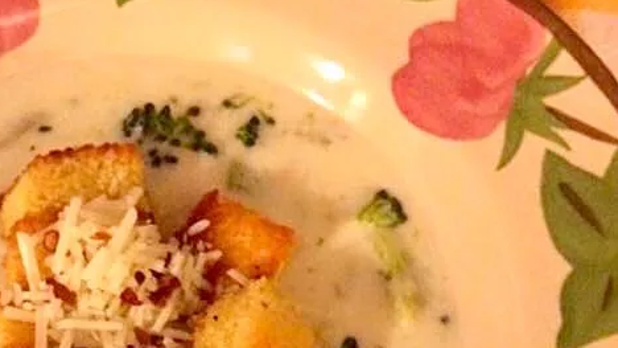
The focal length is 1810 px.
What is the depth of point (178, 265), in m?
0.399
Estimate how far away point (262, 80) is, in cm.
44.8
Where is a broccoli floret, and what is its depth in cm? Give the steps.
Position in the image: (392, 253)
Opposite edges: (375, 192), (411, 320)
Span in the image = sqrt((411 - 375)^2 + (320 - 192)^2) = 133 px
Actual span: about 3.1 cm
Distance from the camera = focal length * actual span / span in the image = 1810 * 3.1 / 133 = 42.2 cm
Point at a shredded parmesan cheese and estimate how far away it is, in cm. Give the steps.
Position in the image: (111, 289)
Opposite edges: (0, 294), (235, 278)
Span in the image = sqrt((235 - 0)^2 + (294 - 278)^2) = 236 px
Actual span: about 5.1 cm
Distance from the camera = focal length * actual span / span in the image = 1810 * 5.1 / 236 = 39.1 cm
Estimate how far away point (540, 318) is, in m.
0.397
